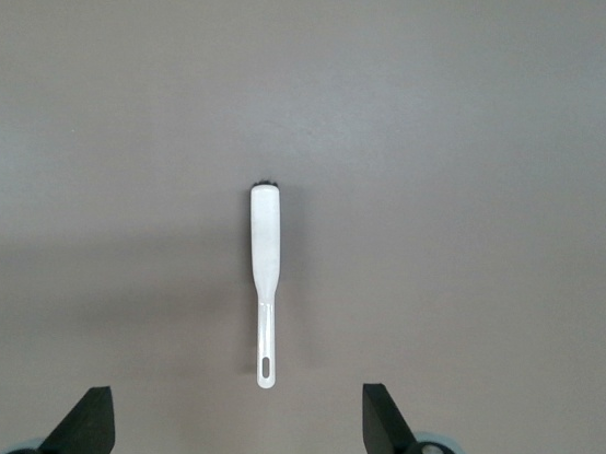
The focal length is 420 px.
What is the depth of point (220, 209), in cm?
61.4
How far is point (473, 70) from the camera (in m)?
0.58
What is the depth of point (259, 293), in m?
0.59
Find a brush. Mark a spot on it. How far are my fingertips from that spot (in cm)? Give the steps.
Where the fingertips would meet: at (238, 392), depth: about 16.4 cm
Brush: at (265, 286), depth: about 58.5 cm
Forward = object depth - fingertip depth = 58.5 - 16.4 = 42.1 cm
Right of the fingertips: about 0.9 cm
Down from the fingertips: about 0.6 cm
Straight-line distance = sqrt(forward^2 + right^2 + down^2) = sqrt(42.1^2 + 0.9^2 + 0.6^2) = 42.1 cm
